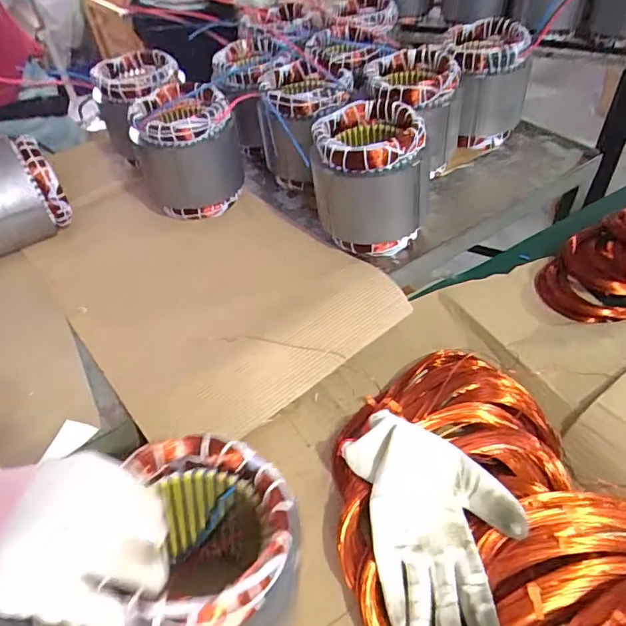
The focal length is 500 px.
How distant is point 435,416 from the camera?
52.3 cm

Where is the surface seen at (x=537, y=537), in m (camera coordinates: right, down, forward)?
(0.194, 0.194, 0.428)

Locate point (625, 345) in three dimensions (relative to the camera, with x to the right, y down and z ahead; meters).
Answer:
(0.363, 0.038, 0.579)

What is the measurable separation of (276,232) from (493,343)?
0.37 meters

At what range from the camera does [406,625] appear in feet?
1.33

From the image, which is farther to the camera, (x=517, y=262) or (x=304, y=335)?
(x=517, y=262)

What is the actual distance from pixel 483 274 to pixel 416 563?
0.45m

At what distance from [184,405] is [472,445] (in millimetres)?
313

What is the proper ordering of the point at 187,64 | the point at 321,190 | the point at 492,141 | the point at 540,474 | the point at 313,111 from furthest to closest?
the point at 187,64 → the point at 492,141 → the point at 313,111 → the point at 321,190 → the point at 540,474

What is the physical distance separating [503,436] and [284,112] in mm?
565

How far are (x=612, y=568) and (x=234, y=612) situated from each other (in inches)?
12.24

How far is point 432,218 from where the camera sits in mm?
781

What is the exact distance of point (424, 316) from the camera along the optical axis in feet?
2.21

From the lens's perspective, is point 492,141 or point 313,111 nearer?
point 313,111

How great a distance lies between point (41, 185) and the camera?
74.2 cm

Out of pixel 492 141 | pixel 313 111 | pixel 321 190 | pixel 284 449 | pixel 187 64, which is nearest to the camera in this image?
pixel 284 449

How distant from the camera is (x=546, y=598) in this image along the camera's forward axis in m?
0.39

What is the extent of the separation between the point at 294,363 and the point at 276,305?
98 mm

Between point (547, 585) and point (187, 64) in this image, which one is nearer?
point (547, 585)

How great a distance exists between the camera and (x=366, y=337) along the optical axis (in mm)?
617

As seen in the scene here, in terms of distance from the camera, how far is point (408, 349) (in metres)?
0.64

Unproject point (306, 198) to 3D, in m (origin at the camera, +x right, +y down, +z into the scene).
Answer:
(-0.012, -0.193, 0.841)

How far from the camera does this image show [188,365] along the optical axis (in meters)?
0.59
